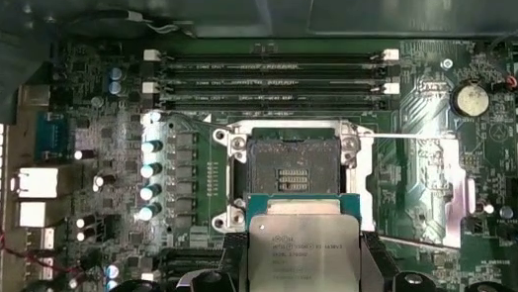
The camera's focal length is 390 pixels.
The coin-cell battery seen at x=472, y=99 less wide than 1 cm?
no

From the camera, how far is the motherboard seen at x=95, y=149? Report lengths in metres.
0.254 m

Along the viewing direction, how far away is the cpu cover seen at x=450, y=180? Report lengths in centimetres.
20.7 cm

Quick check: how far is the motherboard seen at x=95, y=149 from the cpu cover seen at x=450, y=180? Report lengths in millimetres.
216 mm

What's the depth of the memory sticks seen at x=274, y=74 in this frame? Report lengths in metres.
0.254 m

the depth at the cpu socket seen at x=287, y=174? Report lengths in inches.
9.7 in

